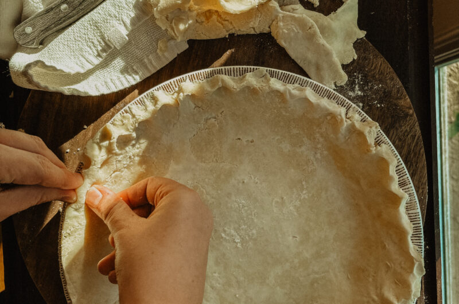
What is the length of the pie dough @ <259, 195> at its widest or tallest, whichever is longer?
[A] 6.6 cm
[B] 13.2 cm
[C] 3.3 cm
[D] 26.6 cm
=> [D]
Depth reading at the pie dough @ <259, 195>?
[A] 71.3 cm
[B] 38.9 cm
=> [B]
What's the z-distance of the dough piece on cutting board @ <308, 48> from the camera?
[A] 114.0 cm
[B] 41.3 cm
[C] 68.6 cm
[D] 189.4 cm
=> [B]
